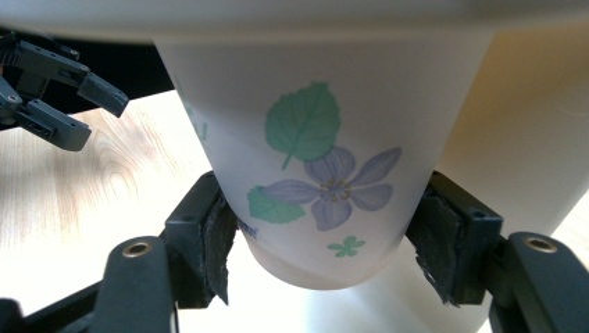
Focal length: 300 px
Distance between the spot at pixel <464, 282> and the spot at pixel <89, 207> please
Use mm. 277 mm
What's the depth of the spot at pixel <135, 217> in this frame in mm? 241 mm
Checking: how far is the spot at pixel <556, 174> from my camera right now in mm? 86 mm
